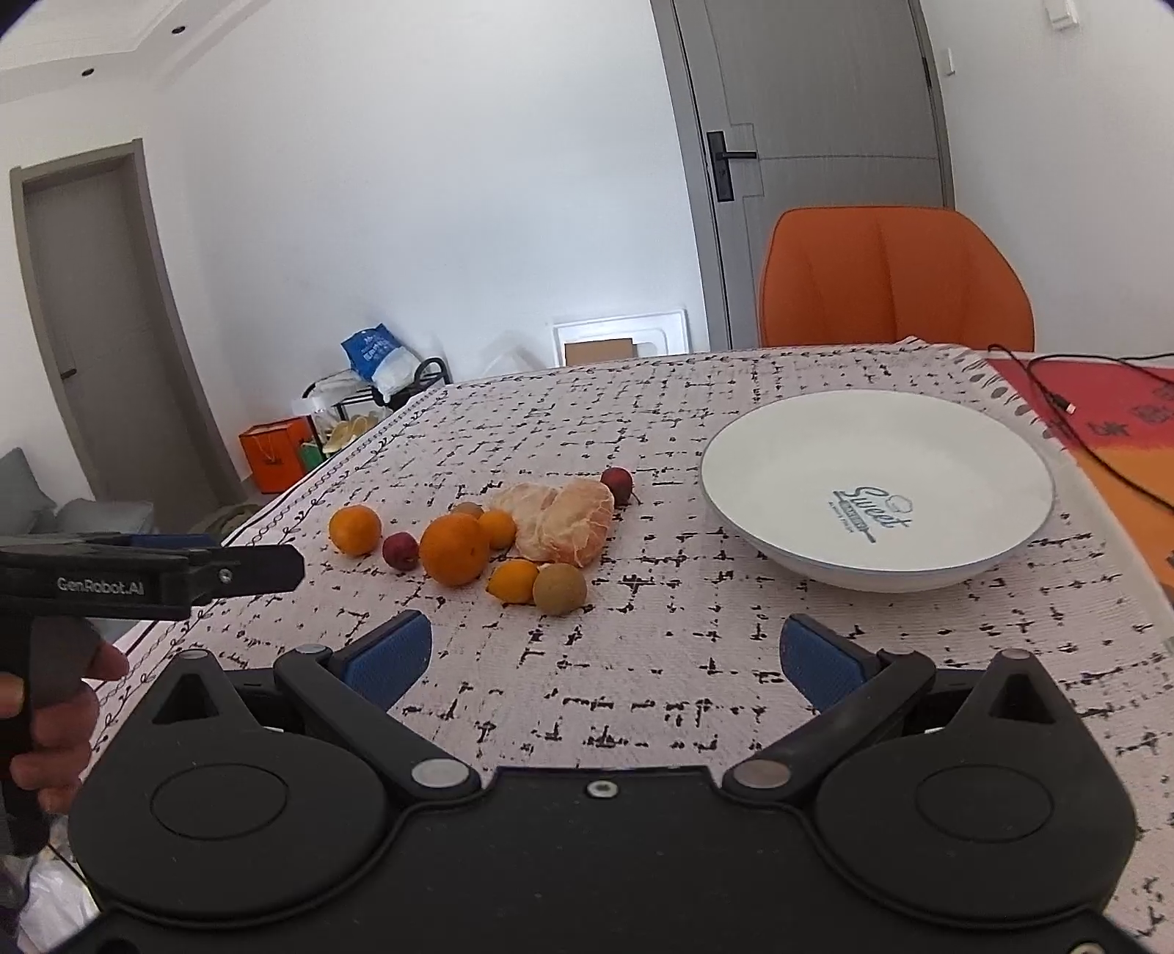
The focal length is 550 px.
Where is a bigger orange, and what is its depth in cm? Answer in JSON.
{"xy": [454, 544], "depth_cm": 29.6}
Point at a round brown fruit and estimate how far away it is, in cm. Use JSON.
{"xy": [401, 551], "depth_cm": 32.7}
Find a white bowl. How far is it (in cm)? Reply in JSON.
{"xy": [874, 492], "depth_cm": 30.4}
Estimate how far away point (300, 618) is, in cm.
30.1
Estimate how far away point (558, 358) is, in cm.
191.8
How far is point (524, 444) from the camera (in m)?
0.464
